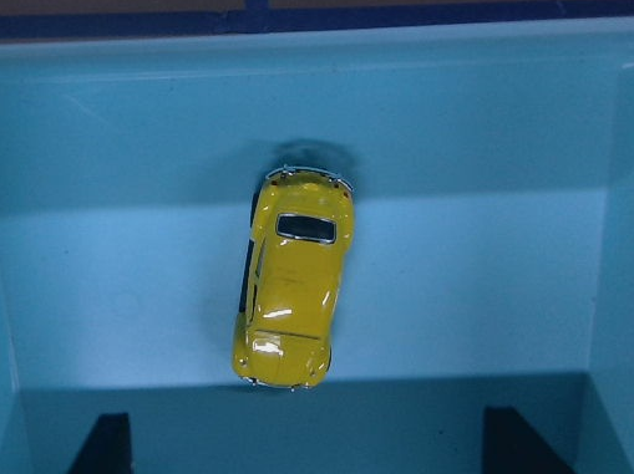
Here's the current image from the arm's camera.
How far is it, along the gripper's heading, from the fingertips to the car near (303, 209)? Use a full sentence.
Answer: In the gripper's forward direction, the gap from the tips to the car near (303, 209) measures 9.0 centimeters.
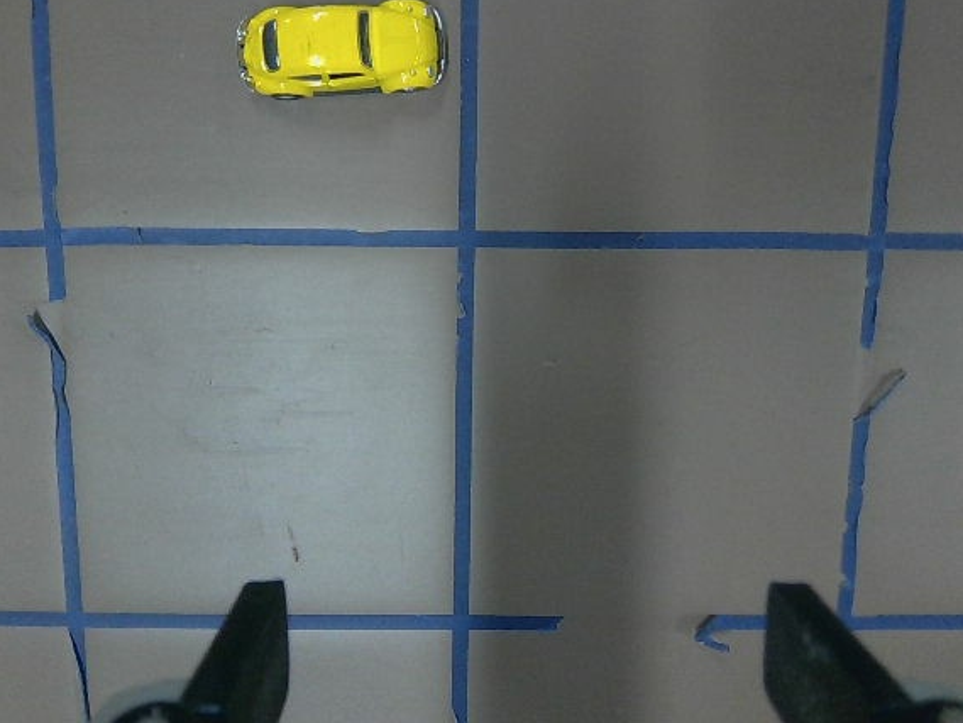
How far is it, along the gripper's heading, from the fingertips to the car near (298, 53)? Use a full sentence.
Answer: In the gripper's forward direction, the gap from the tips to the car near (298, 53) measures 27.5 centimeters.
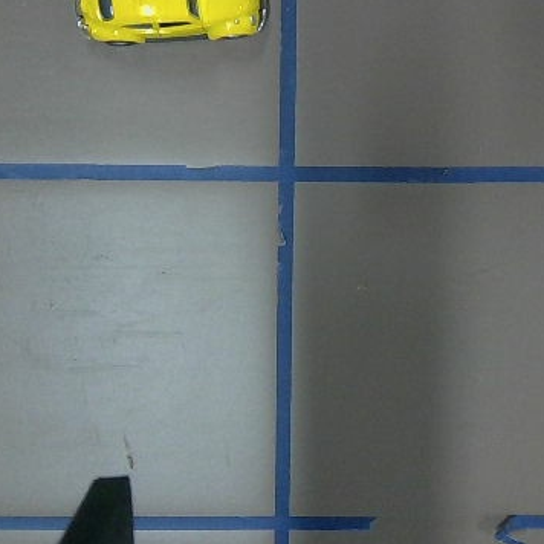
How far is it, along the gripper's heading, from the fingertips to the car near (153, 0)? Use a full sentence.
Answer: In the gripper's forward direction, the gap from the tips to the car near (153, 0) measures 26.4 centimeters.
